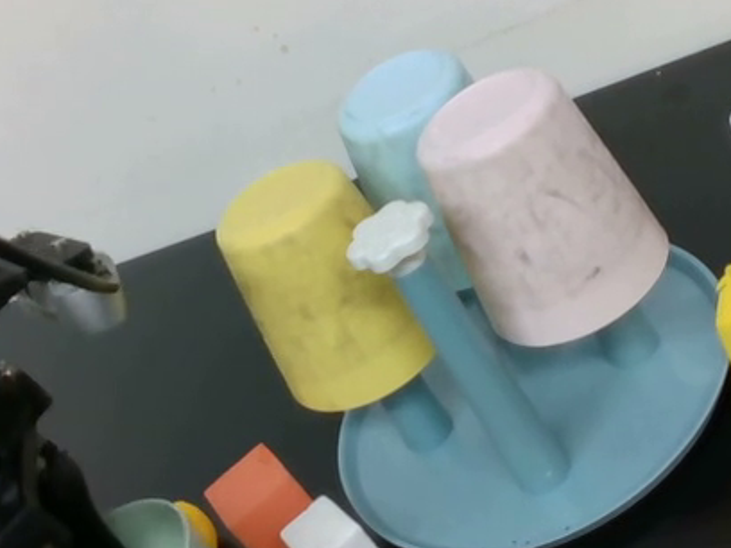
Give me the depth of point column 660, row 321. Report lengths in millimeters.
428
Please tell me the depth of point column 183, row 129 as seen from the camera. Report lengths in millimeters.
646
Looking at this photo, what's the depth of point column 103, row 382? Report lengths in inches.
24.5
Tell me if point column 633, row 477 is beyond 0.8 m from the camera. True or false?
False.
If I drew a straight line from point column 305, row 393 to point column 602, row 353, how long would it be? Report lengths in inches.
4.7
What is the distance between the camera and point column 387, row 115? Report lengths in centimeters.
39.7
